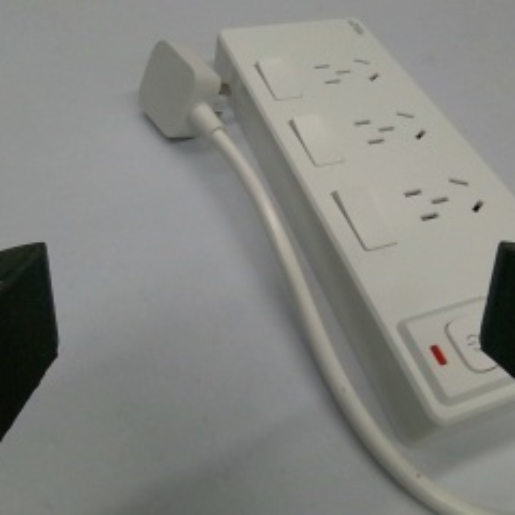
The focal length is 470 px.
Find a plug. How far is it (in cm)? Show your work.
Pixel: (179, 82)
Endpoints: (180, 46), (180, 136)
Size in the image = 136 - 46 = 90 px
Real size ≈ 4.0 cm
Depth = focal length · real size / size in the image = 470 · 4.0 / 90 = 20.9 cm
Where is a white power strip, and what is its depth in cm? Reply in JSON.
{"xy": [400, 209], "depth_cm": 18.3}
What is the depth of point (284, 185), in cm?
20.2
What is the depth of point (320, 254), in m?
0.18
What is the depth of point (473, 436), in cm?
15.9
